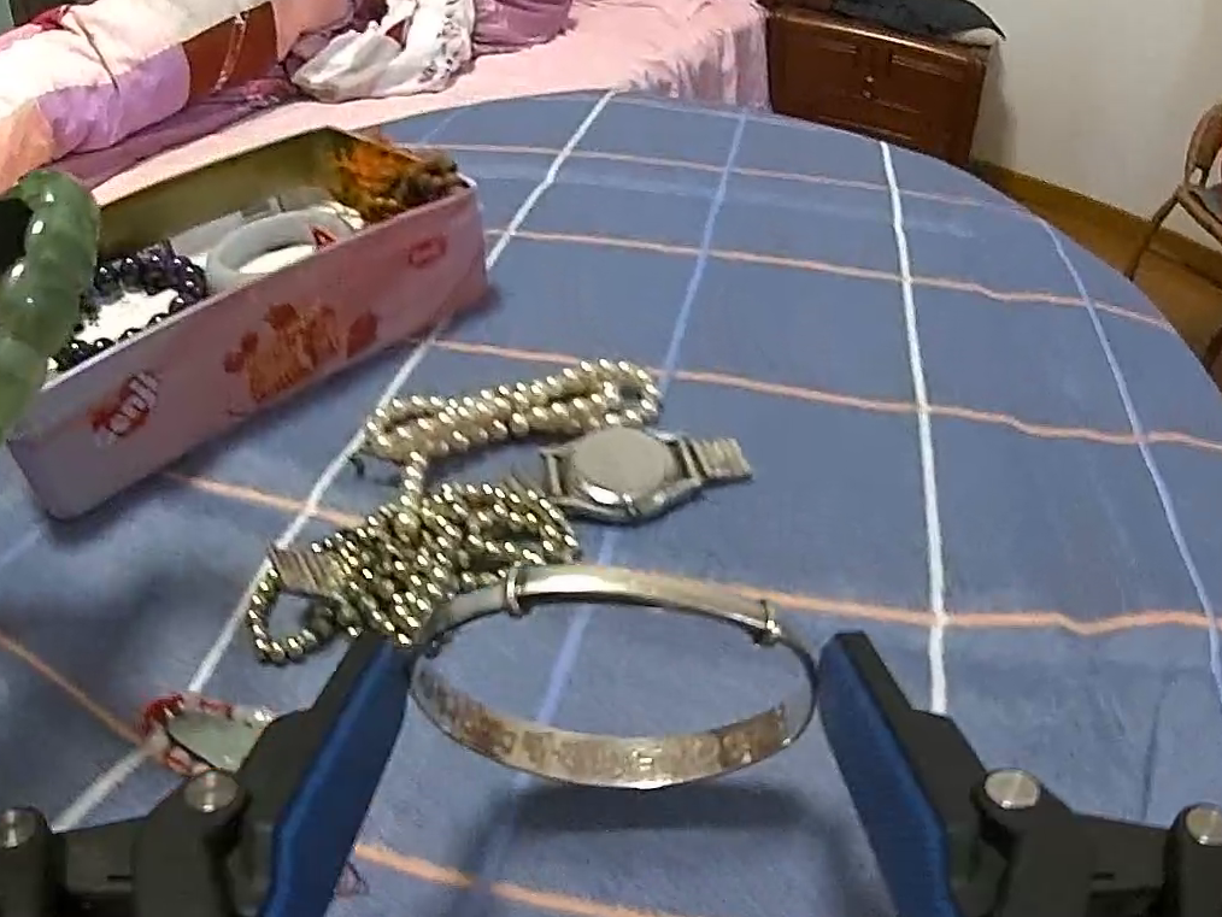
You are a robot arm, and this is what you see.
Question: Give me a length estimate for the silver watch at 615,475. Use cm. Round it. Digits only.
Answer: 6

